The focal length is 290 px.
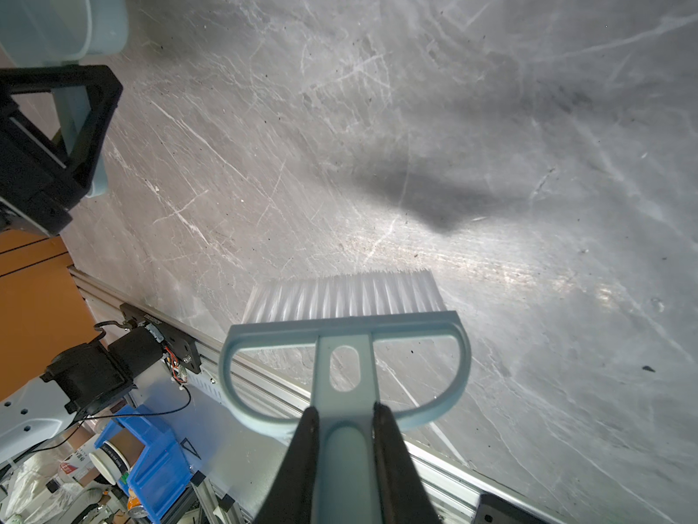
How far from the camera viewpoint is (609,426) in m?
0.19

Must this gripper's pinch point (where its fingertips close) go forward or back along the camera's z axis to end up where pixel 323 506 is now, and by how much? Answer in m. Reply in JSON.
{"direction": "back", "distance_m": 0.035}

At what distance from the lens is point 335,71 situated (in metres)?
0.18

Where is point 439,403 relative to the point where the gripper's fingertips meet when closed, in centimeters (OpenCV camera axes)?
(3.4, -0.1, 1.0)

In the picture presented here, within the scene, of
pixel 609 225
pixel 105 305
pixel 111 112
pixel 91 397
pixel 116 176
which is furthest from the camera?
pixel 105 305

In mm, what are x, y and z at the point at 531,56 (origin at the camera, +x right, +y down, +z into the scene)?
(83, -87, 132)

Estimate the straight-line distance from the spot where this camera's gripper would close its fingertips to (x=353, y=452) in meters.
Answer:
0.02

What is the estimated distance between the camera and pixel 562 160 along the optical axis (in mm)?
142

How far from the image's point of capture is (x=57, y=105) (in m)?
0.16

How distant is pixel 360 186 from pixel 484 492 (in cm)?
27.7

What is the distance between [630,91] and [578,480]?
0.772ft

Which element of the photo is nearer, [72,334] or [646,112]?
[646,112]

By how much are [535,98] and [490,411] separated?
0.659ft

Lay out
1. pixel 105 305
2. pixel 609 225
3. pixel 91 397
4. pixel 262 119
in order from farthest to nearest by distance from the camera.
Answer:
1. pixel 105 305
2. pixel 91 397
3. pixel 262 119
4. pixel 609 225

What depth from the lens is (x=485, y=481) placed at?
10.39 inches

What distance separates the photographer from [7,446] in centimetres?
32.8

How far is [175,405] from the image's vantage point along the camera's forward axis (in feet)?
2.06

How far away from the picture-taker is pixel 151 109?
276mm

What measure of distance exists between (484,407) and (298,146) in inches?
9.10

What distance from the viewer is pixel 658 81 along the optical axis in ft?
0.38

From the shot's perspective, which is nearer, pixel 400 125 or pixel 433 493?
pixel 400 125

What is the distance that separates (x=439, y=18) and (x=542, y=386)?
21.3 centimetres

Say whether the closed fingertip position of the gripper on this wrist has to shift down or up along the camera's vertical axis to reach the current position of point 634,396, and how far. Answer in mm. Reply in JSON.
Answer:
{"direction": "down", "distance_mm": 24}

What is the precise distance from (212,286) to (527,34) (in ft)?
1.16

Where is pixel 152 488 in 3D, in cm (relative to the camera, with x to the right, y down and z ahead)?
(-46.4, 49.7, 70.0)

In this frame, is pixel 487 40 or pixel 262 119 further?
pixel 262 119

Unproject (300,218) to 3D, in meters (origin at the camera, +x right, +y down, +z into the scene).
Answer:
(-0.040, -0.034, 0.240)
